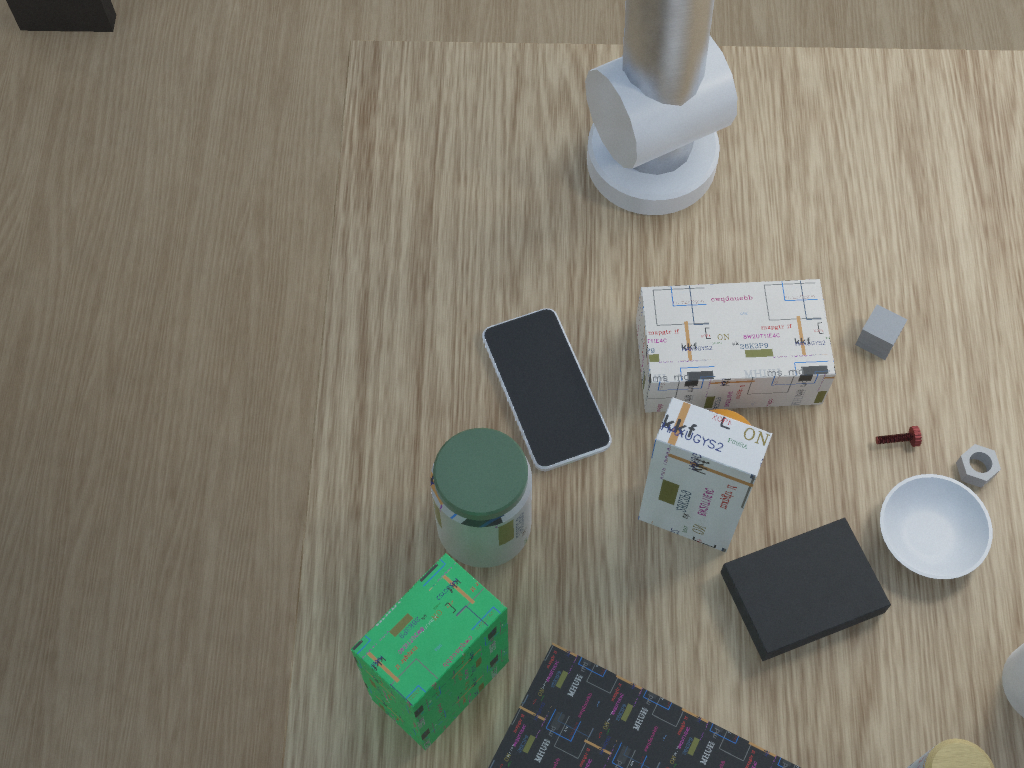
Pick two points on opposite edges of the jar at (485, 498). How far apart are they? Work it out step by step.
Physical size ~ 8.2 cm
Opposite edges: (432, 498), (531, 498)
Apparent size = 531 - 432 = 99 px
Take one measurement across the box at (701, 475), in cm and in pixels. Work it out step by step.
Physical size ~ 8.4 cm
Opposite edges: (651, 457), (749, 493)
Apparent size = sqrt((749 - 651)**2 + (493 - 457)**2) = 104 px
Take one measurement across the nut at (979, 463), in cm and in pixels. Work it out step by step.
Physical size ~ 4.1 cm
Opposite edges: (961, 480), (994, 451)
Apparent size = sqrt((994 - 961)**2 + (480 - 451)**2) = 44 px
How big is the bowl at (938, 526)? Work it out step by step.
Physical size ~ 9.6 cm
Opposite edges: (881, 526), (991, 526)
Apparent size = 991 - 881 = 110 px
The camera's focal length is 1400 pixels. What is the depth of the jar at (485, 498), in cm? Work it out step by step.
Distance from the camera = focal length * physical size / apparent size = 1400 * 8.2 / 99 = 116.0 cm
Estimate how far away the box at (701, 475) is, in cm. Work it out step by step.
Distance from the camera = focal length * physical size / apparent size = 1400 * 8.4 / 104 = 113.1 cm
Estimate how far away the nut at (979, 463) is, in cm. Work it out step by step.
Distance from the camera = focal length * physical size / apparent size = 1400 * 4.1 / 44 = 130.5 cm
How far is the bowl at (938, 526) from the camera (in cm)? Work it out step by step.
Distance from the camera = focal length * physical size / apparent size = 1400 * 9.6 / 110 = 122.2 cm
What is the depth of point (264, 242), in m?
2.225
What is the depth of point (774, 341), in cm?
127.9
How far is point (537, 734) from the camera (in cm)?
116.9
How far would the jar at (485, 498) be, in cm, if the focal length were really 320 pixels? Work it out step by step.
Distance from the camera = focal length * physical size / apparent size = 320 * 8.2 / 99 = 26.5 cm
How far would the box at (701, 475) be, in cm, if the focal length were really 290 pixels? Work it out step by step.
Distance from the camera = focal length * physical size / apparent size = 290 * 8.4 / 104 = 23.4 cm
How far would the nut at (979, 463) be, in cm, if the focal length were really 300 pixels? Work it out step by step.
Distance from the camera = focal length * physical size / apparent size = 300 * 4.1 / 44 = 28.0 cm
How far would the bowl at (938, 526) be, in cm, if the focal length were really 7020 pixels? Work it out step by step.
Distance from the camera = focal length * physical size / apparent size = 7020 * 9.6 / 110 = 612.7 cm
